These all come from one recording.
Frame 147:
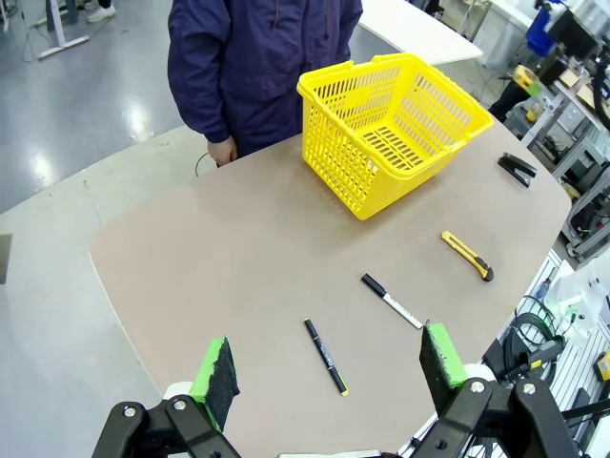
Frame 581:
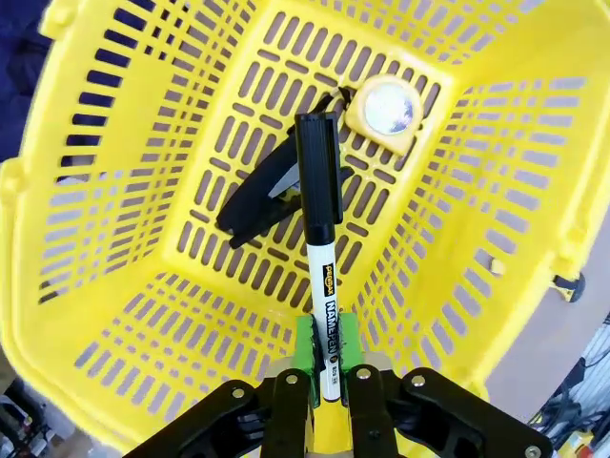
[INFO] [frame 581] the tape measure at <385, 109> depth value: 26.4 cm
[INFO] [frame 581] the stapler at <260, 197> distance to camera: 28.3 cm
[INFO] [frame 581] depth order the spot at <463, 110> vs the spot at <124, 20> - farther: the spot at <463, 110>
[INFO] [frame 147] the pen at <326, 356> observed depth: 51.2 cm
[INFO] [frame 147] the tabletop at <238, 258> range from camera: 56.8 cm
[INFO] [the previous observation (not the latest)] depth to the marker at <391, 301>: 58.4 cm
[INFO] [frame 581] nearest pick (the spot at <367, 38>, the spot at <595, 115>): the spot at <595, 115>
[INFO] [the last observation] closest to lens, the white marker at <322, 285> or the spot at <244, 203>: the white marker at <322, 285>
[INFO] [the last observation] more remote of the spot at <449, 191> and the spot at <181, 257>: the spot at <181, 257>
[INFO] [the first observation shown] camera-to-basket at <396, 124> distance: 81.0 cm
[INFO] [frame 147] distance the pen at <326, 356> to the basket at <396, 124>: 59.2 cm
